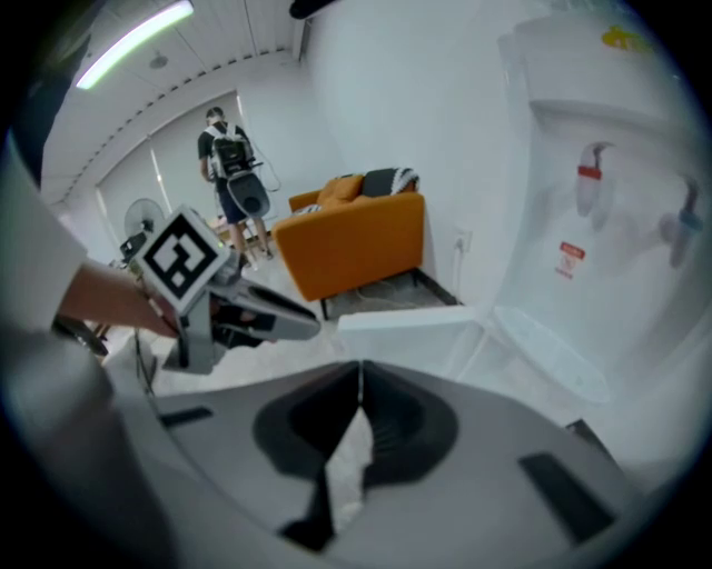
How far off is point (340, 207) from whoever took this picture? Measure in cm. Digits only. 63.8
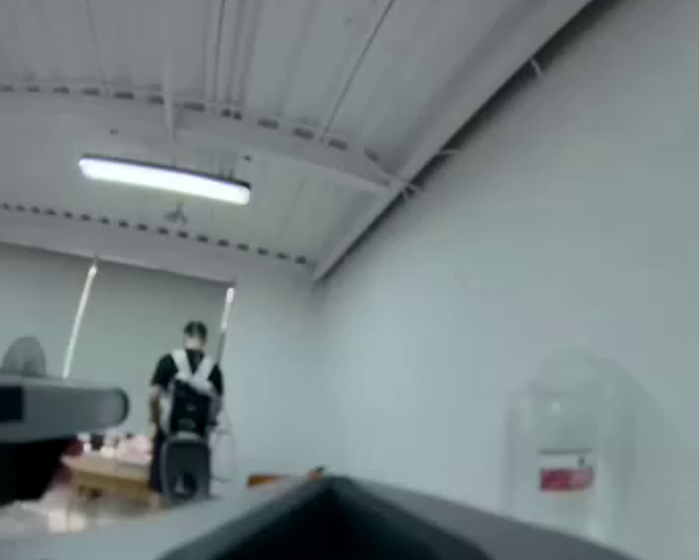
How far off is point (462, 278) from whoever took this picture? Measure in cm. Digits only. 147.2
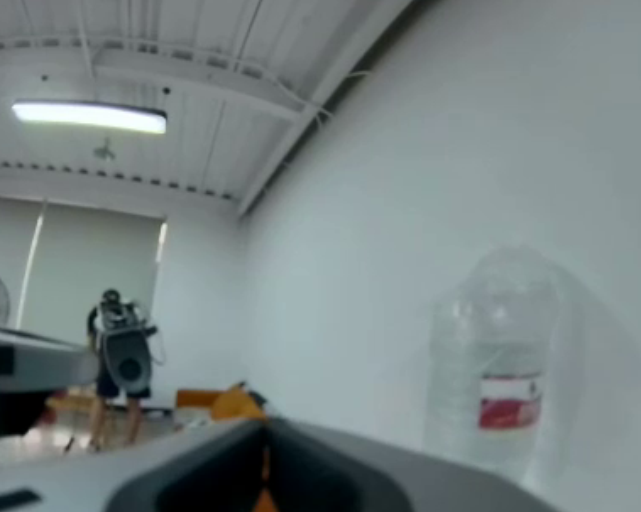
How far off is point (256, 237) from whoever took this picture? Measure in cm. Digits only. 285.0
